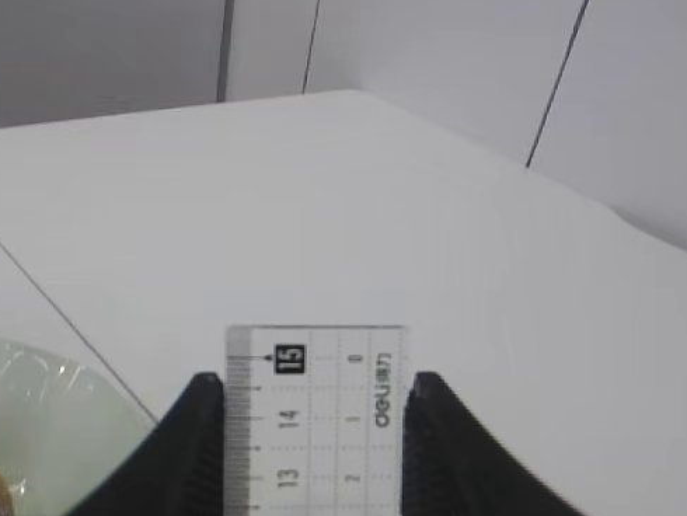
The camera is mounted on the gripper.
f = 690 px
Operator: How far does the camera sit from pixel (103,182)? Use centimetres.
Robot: approx. 62.0 cm
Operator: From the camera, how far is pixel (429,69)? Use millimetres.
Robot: approx. 928 mm
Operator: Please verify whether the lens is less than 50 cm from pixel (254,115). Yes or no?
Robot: no
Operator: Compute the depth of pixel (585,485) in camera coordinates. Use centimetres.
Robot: approx. 40.9 cm
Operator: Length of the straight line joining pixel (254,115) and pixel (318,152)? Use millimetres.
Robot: approx. 120 mm
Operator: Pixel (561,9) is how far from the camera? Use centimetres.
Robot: approx. 77.9 cm
